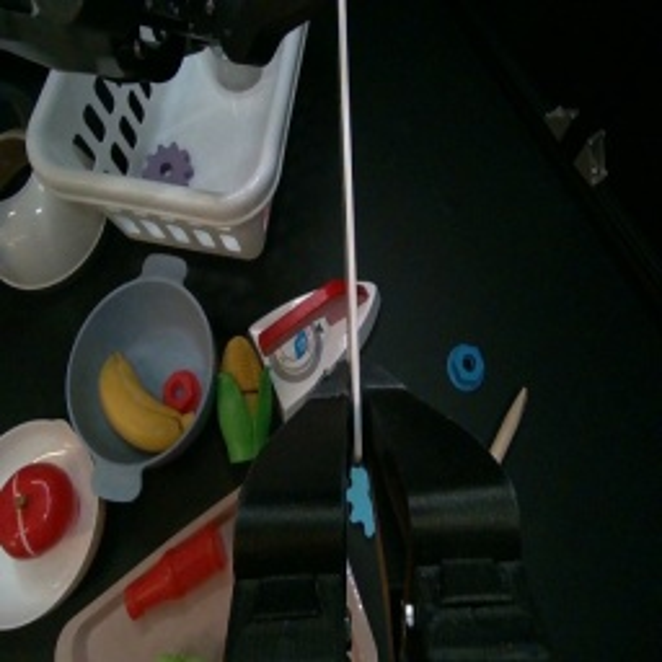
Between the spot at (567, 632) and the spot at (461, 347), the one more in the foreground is the spot at (567, 632).
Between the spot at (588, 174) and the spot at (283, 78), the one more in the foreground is the spot at (283, 78).
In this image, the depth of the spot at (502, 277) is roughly 41.6 cm.
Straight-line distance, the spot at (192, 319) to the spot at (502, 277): 30.8 cm.
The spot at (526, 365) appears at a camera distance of 38.6 cm.
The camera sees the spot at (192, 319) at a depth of 37.2 cm.
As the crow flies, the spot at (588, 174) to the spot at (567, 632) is 34.0 cm.
